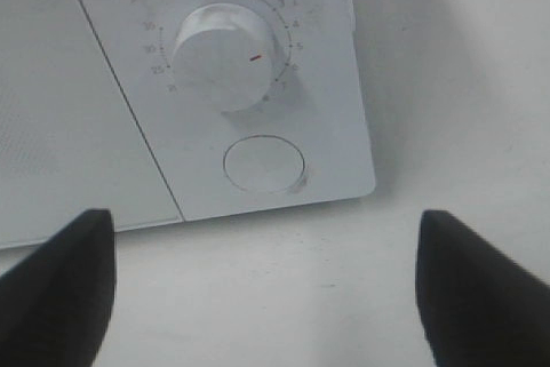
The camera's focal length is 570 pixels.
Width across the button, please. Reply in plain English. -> Something like 3.6 centimeters.
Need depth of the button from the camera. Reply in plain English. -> It's roughly 25.3 centimeters from the lens.
